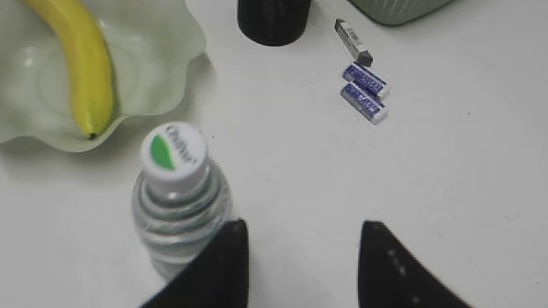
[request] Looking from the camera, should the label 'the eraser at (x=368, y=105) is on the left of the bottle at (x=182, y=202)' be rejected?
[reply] Yes.
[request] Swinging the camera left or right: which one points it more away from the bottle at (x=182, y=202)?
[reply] Right.
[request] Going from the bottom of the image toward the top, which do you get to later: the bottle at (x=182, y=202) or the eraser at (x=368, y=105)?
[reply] The eraser.
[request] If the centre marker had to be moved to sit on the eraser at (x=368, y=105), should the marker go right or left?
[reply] Right.
